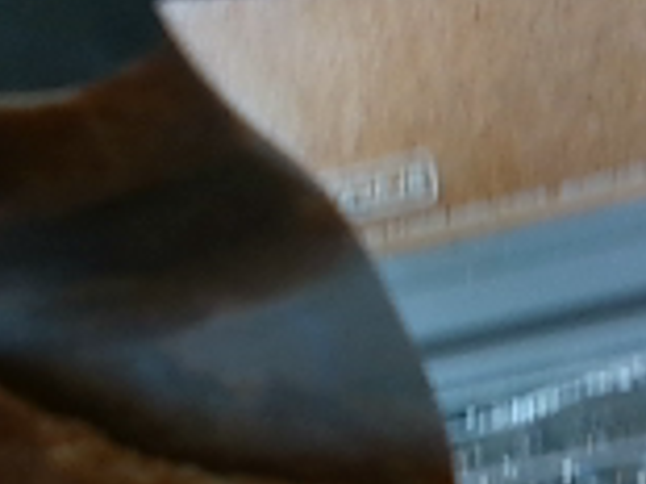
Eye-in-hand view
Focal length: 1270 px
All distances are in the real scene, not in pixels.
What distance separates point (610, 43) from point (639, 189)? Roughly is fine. about 64 mm
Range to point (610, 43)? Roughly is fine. about 370 mm
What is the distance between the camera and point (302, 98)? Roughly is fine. about 380 mm
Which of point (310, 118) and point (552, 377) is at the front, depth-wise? point (552, 377)
